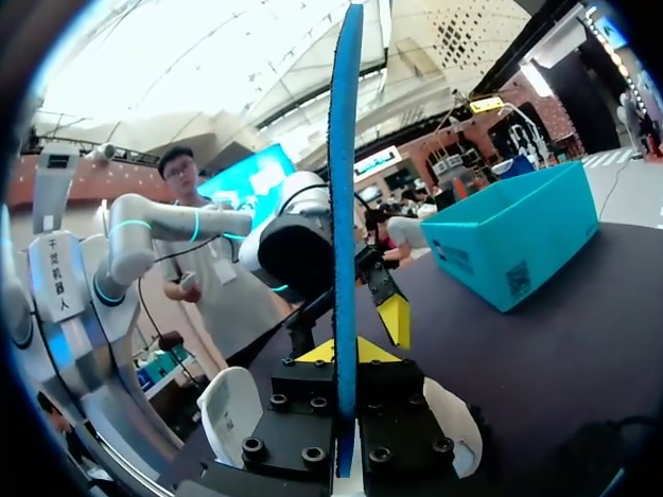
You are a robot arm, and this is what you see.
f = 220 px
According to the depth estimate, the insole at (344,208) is 0.06 metres from the camera.
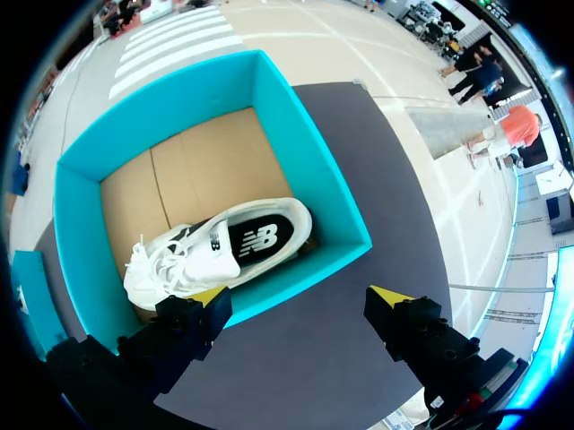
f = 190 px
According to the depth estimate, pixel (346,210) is 0.19 metres from the camera.
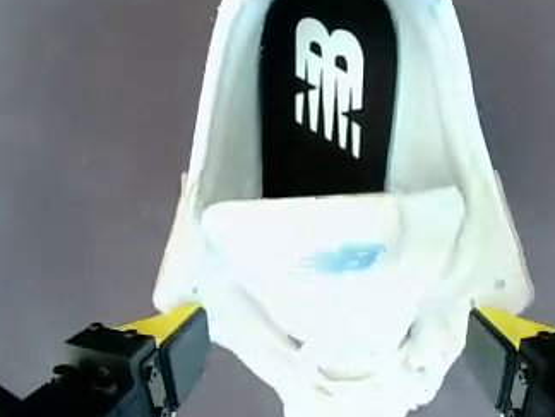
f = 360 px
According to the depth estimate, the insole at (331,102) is 0.14 metres from the camera.
